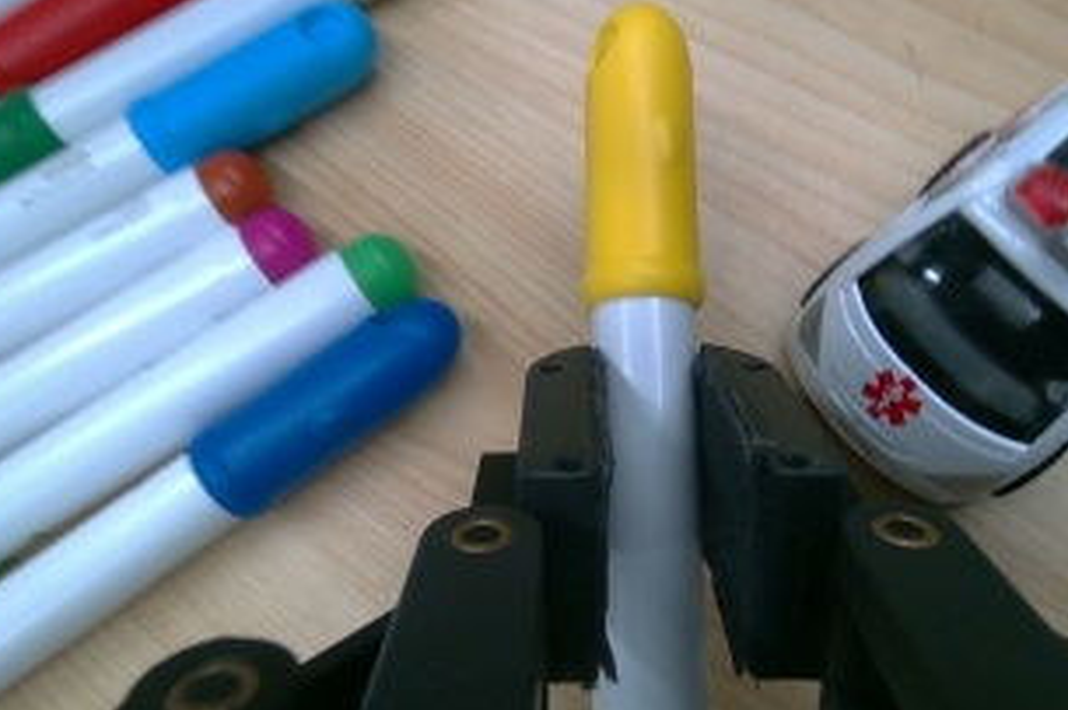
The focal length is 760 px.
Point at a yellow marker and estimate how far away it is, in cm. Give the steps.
Location: (642, 159)
Endpoints: (586, 157), (695, 157)
Size in pixels = 695 − 586 = 109 px
True size ≈ 1.5 cm
Distance from the camera = focal length × true size / size in pixels = 760 × 1.5 / 109 = 10.5 cm
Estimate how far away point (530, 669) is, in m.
0.052
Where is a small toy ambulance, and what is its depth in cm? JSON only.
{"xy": [1048, 285], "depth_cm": 9.4}
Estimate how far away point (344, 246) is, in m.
0.131
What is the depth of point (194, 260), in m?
0.132
